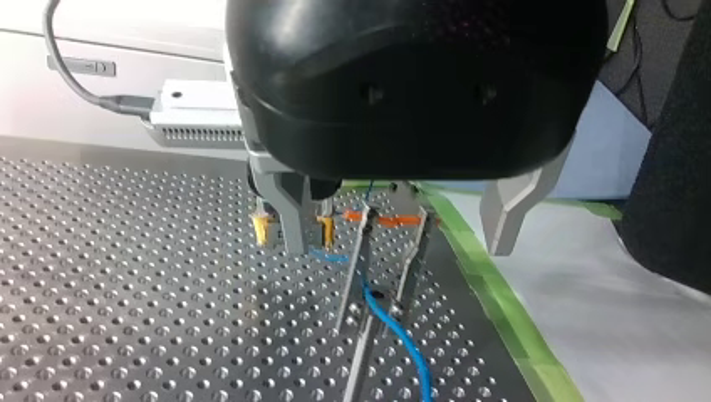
What's the range from the camera to the post @ 356,268?
Answer:
Estimated at 0.211 m.
Please determine how far apart the spot at 136,46 and the post @ 356,268 are.
Answer:
roughly 0.939 m
For my depth test, please say which of the spot at 520,305 and the spot at 181,379 is the farther object.
Answer:
The spot at 520,305 is deeper.
What is the depth separation between the spot at 195,94 and the spot at 126,76, the farther of the two?
Answer:
Estimated 0.718 m.
Between the spot at 15,317 and the spot at 562,210, which is further from where the shot was taken?
Answer:
The spot at 562,210 lies farther out.
Work out how far the spot at 136,46 is from the camera's viewpoint.
Answer:
Approximately 0.973 m.
